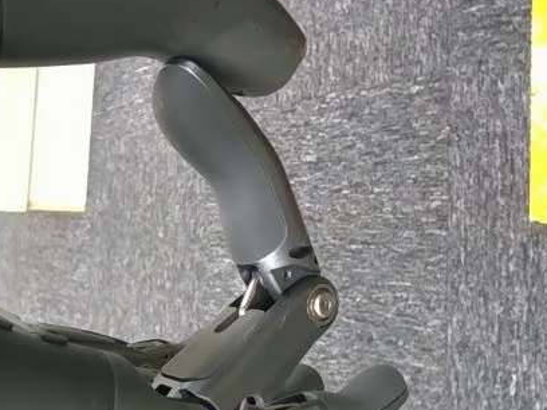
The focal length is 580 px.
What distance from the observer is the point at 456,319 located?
710 mm

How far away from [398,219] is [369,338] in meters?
0.176

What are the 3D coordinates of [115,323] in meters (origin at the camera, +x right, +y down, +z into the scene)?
(-0.366, 0.277, 1.357)

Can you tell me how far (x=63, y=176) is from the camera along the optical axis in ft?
4.920

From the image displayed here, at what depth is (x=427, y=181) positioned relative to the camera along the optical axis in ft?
2.466

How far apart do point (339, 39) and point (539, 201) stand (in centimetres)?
39.3

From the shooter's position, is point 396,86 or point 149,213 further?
point 149,213

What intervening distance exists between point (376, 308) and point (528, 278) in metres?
0.226

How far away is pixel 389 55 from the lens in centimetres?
80.4

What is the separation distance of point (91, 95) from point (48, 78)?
4.37 inches

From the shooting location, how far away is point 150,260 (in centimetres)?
125.2

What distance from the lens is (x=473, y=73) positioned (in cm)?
70.7

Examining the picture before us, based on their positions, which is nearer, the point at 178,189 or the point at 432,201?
the point at 432,201

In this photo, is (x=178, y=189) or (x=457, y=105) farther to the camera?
(x=178, y=189)

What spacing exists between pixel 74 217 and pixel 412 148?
1062 millimetres

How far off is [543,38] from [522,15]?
4.1cm

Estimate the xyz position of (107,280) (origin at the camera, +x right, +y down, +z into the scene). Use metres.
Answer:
(-0.394, 0.182, 1.394)

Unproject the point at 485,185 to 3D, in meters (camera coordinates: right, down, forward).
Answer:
(0.258, -0.024, 0.689)

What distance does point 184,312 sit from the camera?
3.786ft

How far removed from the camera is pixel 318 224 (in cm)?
89.4

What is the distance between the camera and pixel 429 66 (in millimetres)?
754
